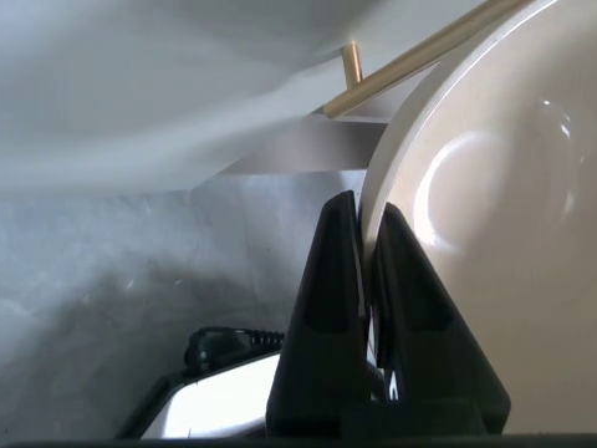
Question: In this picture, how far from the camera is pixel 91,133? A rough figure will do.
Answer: Close to 26 centimeters.

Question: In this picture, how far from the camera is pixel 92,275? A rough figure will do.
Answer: Close to 67 centimeters.

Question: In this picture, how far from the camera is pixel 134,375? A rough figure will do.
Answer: Close to 69 centimeters.

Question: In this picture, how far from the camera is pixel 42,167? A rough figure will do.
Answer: Close to 32 centimeters.

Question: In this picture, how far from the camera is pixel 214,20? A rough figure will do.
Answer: Close to 15 centimeters.

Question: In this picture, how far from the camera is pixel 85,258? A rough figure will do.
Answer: Close to 66 centimeters.

